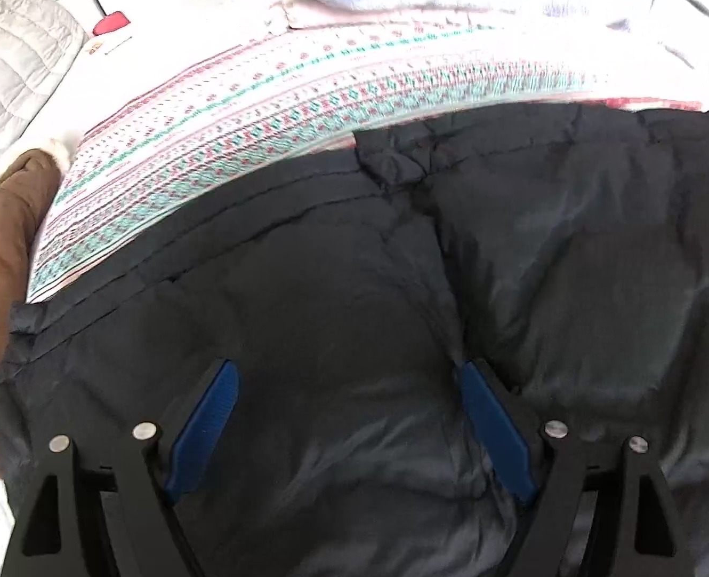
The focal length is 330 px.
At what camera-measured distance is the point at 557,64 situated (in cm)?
24.1

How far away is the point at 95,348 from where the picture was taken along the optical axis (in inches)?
5.79

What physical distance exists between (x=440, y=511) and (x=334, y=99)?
11.45 inches

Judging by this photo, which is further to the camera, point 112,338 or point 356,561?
point 112,338

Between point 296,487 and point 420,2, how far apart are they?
416 millimetres

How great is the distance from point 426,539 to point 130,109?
53.0 cm

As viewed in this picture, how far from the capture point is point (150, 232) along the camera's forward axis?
0.570 feet

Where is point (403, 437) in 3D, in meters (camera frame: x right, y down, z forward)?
(0.018, 0.054, 0.111)

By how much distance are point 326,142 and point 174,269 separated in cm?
14.2

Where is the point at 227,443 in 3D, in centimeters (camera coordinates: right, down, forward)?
(-5.2, 6.4, 11.7)

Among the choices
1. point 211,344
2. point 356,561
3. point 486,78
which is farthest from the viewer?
point 486,78

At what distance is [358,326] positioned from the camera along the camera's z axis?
0.133 metres

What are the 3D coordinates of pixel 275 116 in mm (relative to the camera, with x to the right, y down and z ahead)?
(-68, -149, 251)

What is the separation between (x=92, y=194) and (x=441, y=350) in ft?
1.210

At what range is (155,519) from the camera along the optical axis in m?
0.045

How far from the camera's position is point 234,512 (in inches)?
4.05

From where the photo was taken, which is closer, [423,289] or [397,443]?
[397,443]

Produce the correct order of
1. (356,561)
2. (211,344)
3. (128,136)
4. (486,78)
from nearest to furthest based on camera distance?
(356,561)
(211,344)
(486,78)
(128,136)

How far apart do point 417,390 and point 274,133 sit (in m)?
0.223

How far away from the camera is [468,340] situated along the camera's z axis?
129 mm

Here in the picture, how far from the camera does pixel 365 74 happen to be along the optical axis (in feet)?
0.850

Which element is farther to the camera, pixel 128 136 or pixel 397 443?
pixel 128 136

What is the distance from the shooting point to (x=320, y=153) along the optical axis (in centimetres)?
17.7
